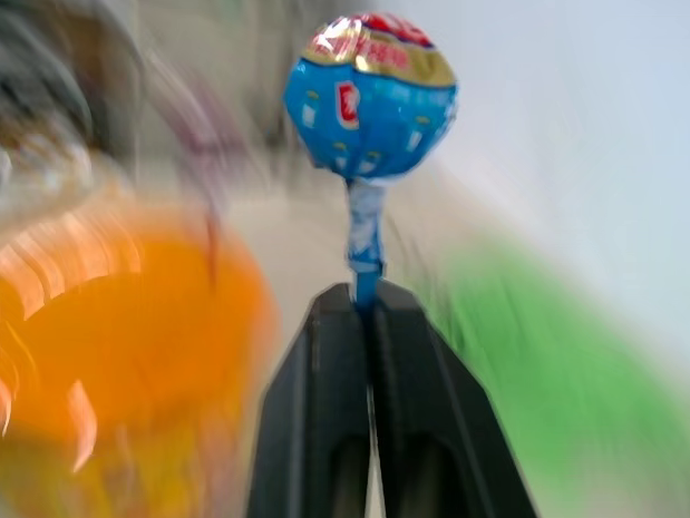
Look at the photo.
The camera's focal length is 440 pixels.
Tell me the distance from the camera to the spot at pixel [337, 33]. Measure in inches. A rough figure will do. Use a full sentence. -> The camera's distance to the spot at pixel [337, 33] comes out to 4 inches.
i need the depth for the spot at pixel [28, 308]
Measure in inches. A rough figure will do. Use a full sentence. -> The spot at pixel [28, 308] lies at roughly 7 inches from the camera.
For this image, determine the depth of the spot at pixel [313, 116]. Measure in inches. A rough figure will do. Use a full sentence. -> From where the picture was taken, the spot at pixel [313, 116] is about 4 inches away.
